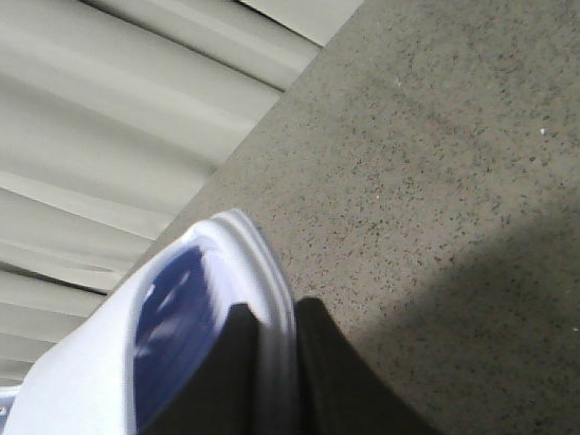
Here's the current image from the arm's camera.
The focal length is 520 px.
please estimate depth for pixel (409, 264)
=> 34.3 cm
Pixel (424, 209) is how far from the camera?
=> 34.6 cm
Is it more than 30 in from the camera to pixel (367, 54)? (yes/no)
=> no
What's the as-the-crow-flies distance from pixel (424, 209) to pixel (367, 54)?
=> 19.1 cm
